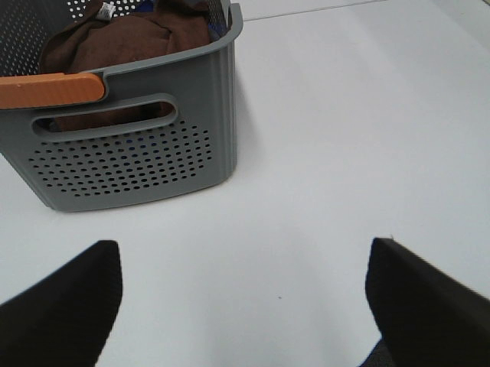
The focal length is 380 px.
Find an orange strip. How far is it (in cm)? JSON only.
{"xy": [50, 89], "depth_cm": 28.0}
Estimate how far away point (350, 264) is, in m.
0.386
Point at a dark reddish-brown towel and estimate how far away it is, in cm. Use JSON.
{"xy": [126, 39], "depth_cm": 42.0}
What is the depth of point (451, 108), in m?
0.536
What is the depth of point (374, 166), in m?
0.470
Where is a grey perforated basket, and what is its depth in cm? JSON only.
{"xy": [131, 153], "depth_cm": 36.3}
